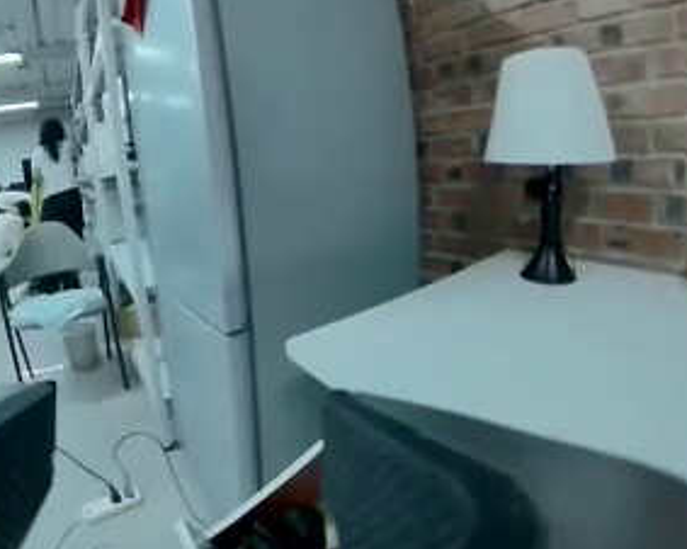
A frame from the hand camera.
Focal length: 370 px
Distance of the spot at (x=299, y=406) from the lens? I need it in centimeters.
About 79.4 cm

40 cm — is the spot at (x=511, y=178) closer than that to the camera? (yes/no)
No

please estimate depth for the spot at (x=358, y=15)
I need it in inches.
About 27.7 in

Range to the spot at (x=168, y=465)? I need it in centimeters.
About 114.0 cm

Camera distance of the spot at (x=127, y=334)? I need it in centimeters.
About 156.1 cm

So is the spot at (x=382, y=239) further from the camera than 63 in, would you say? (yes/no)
No

